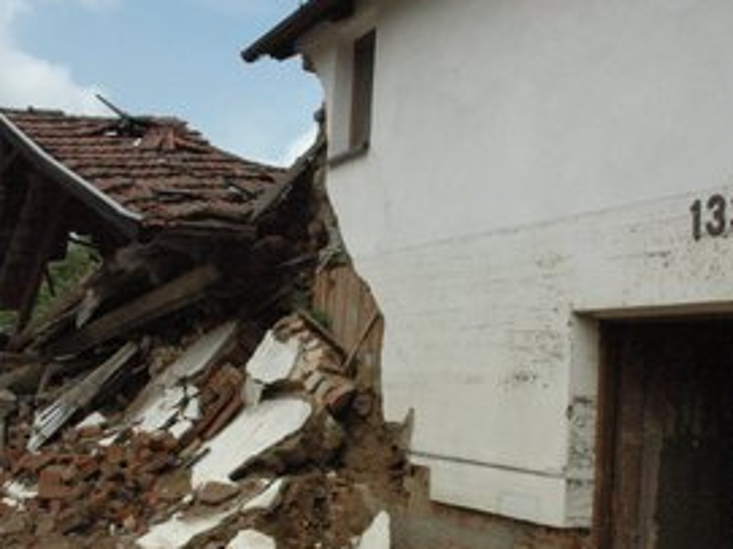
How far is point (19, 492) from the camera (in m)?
8.820
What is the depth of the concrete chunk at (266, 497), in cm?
670.7
